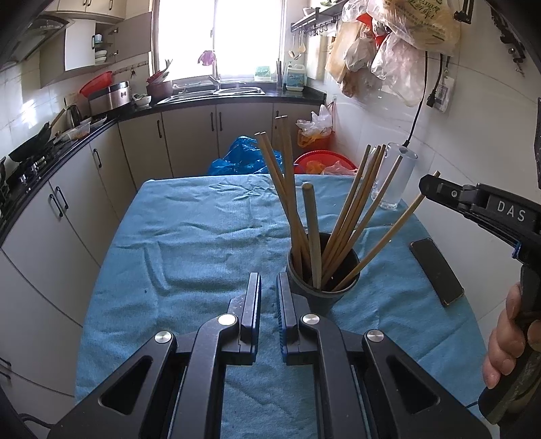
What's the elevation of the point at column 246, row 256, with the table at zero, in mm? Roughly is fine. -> 0
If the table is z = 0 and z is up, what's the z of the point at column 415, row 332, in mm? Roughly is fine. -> 0
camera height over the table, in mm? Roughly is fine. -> 271
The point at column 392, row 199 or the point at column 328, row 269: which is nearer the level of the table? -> point at column 392, row 199
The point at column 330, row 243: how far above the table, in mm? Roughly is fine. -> 100
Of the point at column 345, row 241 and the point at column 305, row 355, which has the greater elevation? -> point at column 305, row 355
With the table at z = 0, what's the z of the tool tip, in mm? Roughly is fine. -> 156
